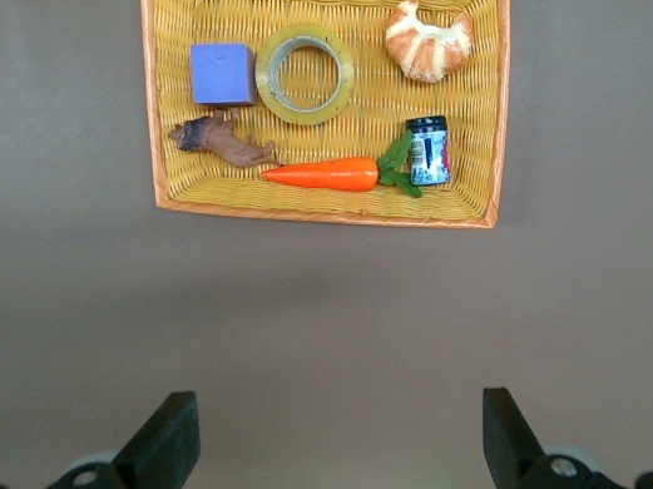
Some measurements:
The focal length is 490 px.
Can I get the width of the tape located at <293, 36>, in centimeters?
Somewhere near 11 centimeters.

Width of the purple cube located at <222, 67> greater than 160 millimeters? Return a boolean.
false

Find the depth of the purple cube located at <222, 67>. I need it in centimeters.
The depth is 53 centimeters.

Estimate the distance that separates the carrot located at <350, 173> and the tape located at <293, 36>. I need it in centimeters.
They're about 16 centimeters apart.

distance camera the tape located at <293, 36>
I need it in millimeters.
It's about 534 millimeters away.

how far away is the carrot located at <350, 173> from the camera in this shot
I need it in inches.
23 inches from the camera.

